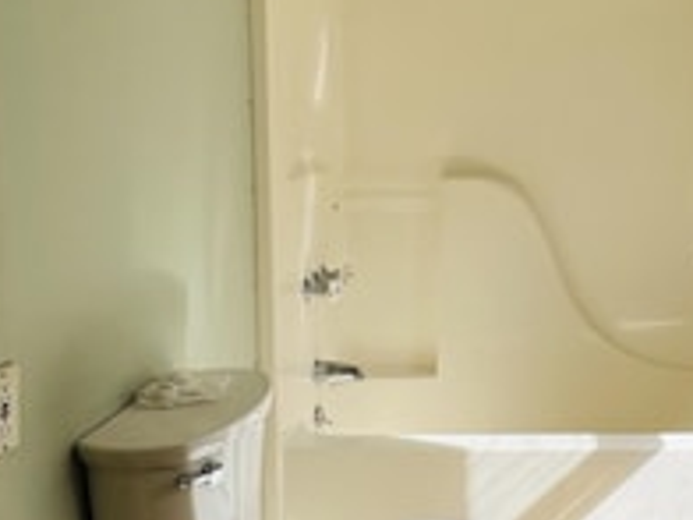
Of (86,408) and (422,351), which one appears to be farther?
(422,351)

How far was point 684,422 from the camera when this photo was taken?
3130mm

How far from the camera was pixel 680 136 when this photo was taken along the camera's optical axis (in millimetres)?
3153

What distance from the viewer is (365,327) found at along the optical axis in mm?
3525

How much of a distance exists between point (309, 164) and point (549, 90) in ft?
3.20

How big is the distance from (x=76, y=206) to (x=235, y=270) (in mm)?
759

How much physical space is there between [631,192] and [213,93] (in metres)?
1.74

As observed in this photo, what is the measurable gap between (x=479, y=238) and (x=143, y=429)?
1.91 m

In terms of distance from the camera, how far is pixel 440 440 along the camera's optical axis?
2.59 metres

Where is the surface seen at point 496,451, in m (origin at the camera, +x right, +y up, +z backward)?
(0.44, -0.53, -2.50)

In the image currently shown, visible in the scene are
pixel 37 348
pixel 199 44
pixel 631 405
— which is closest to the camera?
pixel 37 348

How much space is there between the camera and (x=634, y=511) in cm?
244

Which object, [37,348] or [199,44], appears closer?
[37,348]

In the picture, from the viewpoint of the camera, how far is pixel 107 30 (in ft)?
5.46

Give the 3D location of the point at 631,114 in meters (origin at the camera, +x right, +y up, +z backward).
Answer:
(1.08, 0.54, -3.19)

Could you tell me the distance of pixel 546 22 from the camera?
3.21 meters

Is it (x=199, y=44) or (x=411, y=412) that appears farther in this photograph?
(x=411, y=412)

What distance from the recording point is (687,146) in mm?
3149

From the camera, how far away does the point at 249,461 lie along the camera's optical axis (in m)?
1.83

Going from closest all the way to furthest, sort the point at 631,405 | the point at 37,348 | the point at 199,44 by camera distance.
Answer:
the point at 37,348 → the point at 199,44 → the point at 631,405

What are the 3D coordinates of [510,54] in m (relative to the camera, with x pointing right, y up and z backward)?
(0.63, 0.77, -3.26)

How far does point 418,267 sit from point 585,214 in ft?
2.18

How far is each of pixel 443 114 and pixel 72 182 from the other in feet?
6.58
